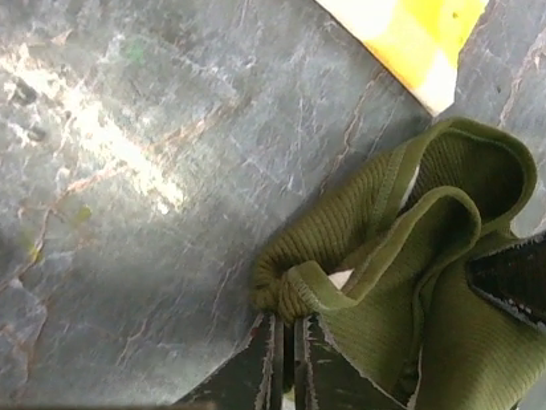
Operator: The ribbed green cloth at 435,202: how far in front of the fingers, along the direction the hand points?
Robot: The ribbed green cloth at 435,202 is 3.7 cm ahead.
Operator: What's the horizontal offset of the ribbed green cloth at 435,202 from the tool tip in this view?
Robot: Roughly 4.6 cm to the right for the ribbed green cloth at 435,202.
